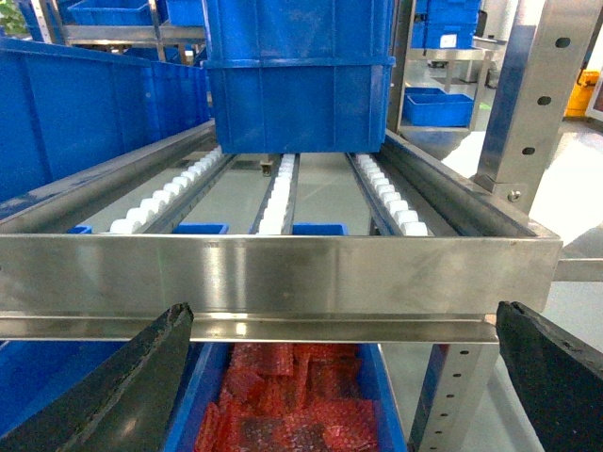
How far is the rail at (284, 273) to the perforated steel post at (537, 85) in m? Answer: 0.284 m
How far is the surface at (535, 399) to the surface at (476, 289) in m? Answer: 0.221 m
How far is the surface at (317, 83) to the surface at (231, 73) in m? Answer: 0.154 m
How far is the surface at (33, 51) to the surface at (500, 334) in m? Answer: 0.534 m
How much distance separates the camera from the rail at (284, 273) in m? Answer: 0.291 m
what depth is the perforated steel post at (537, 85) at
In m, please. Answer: 0.340 m
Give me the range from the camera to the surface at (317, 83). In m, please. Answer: 0.679 m
